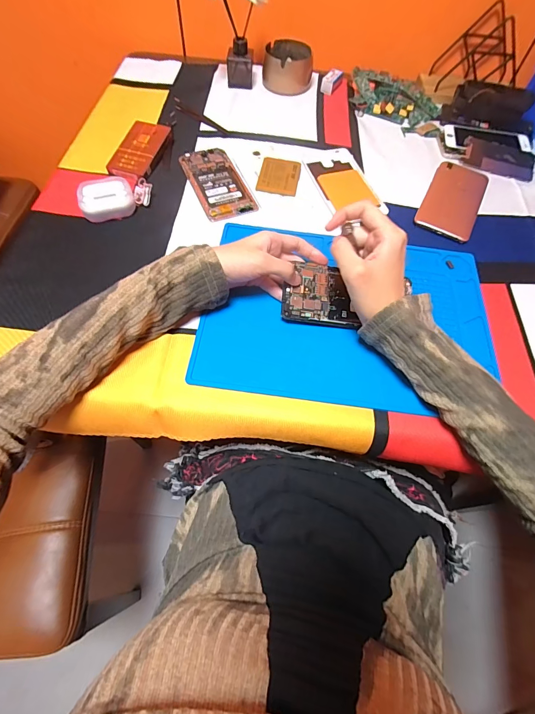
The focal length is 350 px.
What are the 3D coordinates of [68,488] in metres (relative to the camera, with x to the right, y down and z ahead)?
(-0.339, 0.225, 0.590)

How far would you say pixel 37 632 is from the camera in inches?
18.94

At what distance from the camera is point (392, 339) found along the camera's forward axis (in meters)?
0.318

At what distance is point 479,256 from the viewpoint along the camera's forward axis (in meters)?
0.442

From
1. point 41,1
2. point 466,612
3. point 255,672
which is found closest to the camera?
point 255,672

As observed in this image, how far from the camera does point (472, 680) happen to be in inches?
32.89

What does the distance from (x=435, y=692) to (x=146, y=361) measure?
1.114 feet

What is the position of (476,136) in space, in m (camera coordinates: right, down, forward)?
(0.339, -0.356, 0.559)

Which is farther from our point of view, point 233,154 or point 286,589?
point 233,154

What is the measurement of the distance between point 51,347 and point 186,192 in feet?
0.959

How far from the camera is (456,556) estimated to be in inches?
16.86

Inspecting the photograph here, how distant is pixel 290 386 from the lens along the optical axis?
36.5 cm

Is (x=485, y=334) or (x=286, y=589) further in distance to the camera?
(x=485, y=334)

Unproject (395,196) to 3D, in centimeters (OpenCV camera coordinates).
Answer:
(18.1, -22.6, 48.8)

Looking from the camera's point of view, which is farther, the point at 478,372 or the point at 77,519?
the point at 77,519

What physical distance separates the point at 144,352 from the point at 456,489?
0.980m

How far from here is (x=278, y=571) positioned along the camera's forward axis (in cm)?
30.7

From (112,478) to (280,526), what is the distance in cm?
77.8

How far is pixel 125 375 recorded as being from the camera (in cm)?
34.4

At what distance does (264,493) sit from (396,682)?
0.179m

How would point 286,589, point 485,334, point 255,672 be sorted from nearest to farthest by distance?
point 255,672 < point 286,589 < point 485,334

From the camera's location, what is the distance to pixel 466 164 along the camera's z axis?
0.536 metres

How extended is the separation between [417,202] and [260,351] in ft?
1.063
